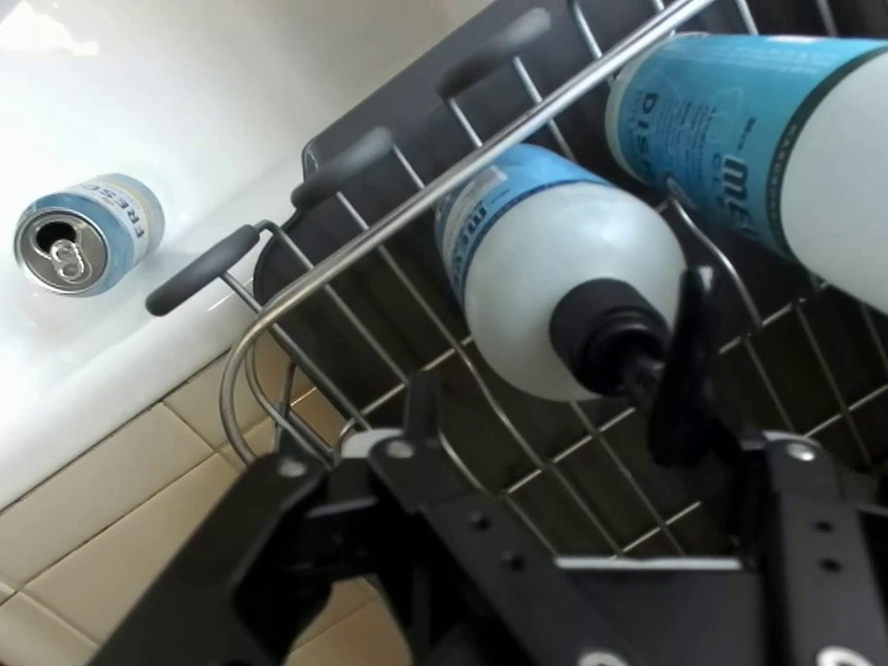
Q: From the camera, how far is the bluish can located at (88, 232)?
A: About 40.8 centimeters.
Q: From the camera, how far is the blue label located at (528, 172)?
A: About 22.2 centimeters.
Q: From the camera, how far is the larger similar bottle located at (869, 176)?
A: About 15.6 centimeters.
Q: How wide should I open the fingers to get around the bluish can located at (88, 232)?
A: About 6.5 centimeters.
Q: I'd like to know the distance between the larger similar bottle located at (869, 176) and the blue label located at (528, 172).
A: About 9.7 centimeters.
